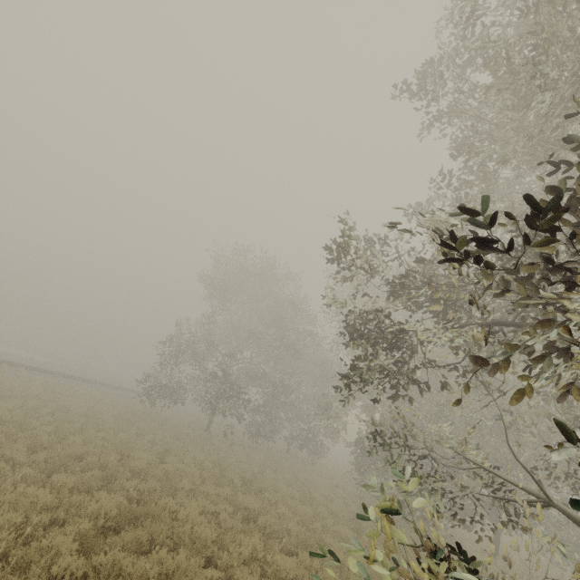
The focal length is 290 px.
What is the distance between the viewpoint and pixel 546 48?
4.71m

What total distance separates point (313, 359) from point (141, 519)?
2131 centimetres

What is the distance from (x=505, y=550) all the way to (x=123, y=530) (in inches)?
289

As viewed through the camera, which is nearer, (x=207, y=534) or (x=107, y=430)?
(x=207, y=534)

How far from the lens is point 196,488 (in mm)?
10883

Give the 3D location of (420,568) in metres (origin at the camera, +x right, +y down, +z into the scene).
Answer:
(1.06, 2.27, 2.37)

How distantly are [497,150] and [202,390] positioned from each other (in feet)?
86.9

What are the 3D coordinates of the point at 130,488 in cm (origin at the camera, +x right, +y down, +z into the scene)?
(-499, 621, 910)

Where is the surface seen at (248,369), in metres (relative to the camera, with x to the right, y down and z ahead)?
(-4.03, 7.75, 28.34)

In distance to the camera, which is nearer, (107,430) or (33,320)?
(107,430)

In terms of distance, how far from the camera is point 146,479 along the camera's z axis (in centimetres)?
1002

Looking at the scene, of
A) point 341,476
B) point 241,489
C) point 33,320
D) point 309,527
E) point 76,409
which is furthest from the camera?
point 33,320

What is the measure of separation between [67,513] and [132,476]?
4032 mm

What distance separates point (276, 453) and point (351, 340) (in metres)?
23.0

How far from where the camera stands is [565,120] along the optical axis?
19.0 feet

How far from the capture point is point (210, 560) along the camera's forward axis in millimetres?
6930

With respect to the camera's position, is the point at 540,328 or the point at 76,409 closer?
the point at 540,328

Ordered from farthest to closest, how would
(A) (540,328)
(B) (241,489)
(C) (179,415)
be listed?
(C) (179,415) > (B) (241,489) > (A) (540,328)

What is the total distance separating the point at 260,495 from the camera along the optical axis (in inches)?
504

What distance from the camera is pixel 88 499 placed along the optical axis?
7.32 m
